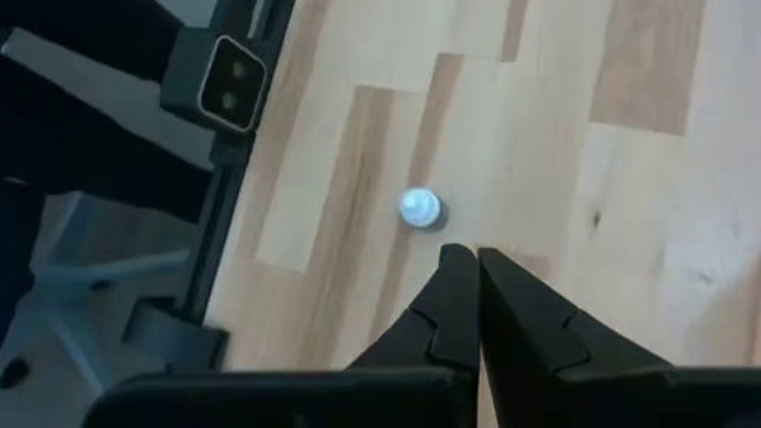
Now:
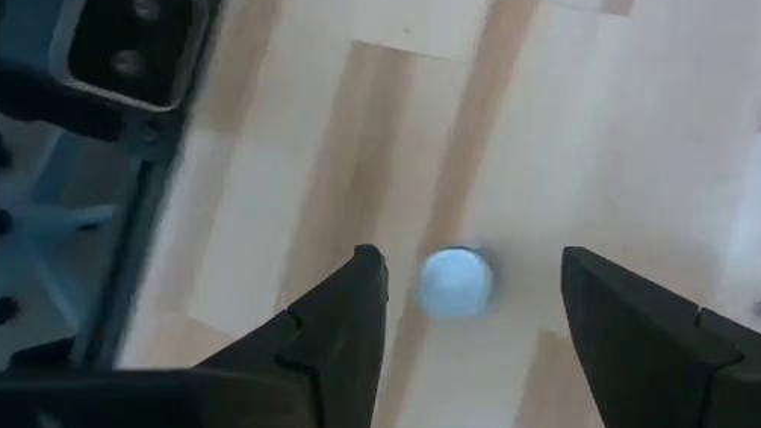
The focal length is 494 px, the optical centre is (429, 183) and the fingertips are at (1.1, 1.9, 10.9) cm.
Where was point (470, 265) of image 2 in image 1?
[429, 196]
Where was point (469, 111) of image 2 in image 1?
[427, 122]
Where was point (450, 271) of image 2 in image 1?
[417, 198]
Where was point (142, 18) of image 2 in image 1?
[236, 76]
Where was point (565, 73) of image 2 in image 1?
[481, 96]
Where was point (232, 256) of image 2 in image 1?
[285, 218]
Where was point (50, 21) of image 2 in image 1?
[195, 79]
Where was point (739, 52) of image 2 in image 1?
[575, 79]
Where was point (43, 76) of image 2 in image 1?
[190, 108]
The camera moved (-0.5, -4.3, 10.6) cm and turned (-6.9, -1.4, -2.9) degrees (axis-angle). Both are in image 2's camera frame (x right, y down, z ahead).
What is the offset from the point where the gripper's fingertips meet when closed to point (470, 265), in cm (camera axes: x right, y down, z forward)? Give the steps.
Same point in image 1: (429, 196)
Lens distortion: small
With the camera's turn undone = (429, 196) rotated by (6.9, 1.4, 2.9) degrees = (442, 137)
Parallax in y = 137 - 265 = -128 px
Pixels from centre = 137 - 183 = -46 px
Depth = (focal length * move down - pixels from centre * move ahead) / parallax = (494 * (-4.3) - (-46) * 10.6) / (-128) = (-2124.2 - (-487.6)) / (-128) = -1636.6 / (-128) = 12.8 cm
Right of the camera = (x - centre x) * depth / focal length = (470 - 429) * 12.8 / 494 = 1.1 cm
Down from the camera = (y - centre y) * depth / focal length = (265 - 183) * 12.8 / 494 = 2.1 cm
Offset = (right, down, depth) - fingertips = (1.1, 2.1, 12.8) - (1.1, 1.9, 10.9) = (0.0, 0.2, 1.9) cm
If I closed now, would that point be between the fingertips? no
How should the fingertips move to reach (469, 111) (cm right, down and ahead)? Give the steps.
Same point in image 1: (427, 122)
Lens distortion: small
With the camera's turn undone = (427, 122) rotated by (6.9, 1.4, 2.9) degrees = (444, 61)
Parallax in y = 61 - 111 = -50 px
Pixels from centre = 61 - 183 = -122 px
Depth = (focal length * move down - pixels from centre * move ahead) / parallax = (494 * (-4.3) - (-122) * 10.6) / (-50) = (-2124.2 - (-1293.2)) / (-50) = -831 / (-50) = 16.6 cm
Right of the camera = (x - centre x) * depth / focal length = (469 - 429) * 16.6 / 494 = 1.3 cm
Down from the camera = (y - centre y) * depth / focal length = (111 - 183) * 16.6 / 494 = -2.4 cm
Offset = (right, down, depth) - fingertips = (1.3, -2.4, 16.6) - (1.1, 1.9, 10.9) = (0.2, -4.3, 5.7) cm
If I closed now, would that point be between the fingertips? no
